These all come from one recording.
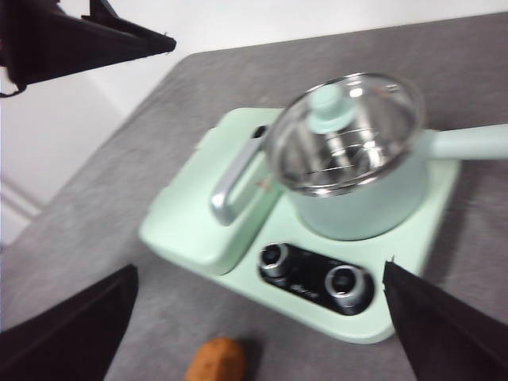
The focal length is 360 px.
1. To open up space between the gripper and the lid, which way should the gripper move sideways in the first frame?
Left
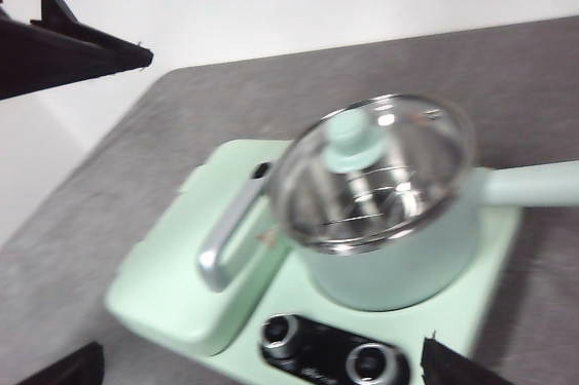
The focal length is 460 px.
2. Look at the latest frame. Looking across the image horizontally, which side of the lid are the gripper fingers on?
Left
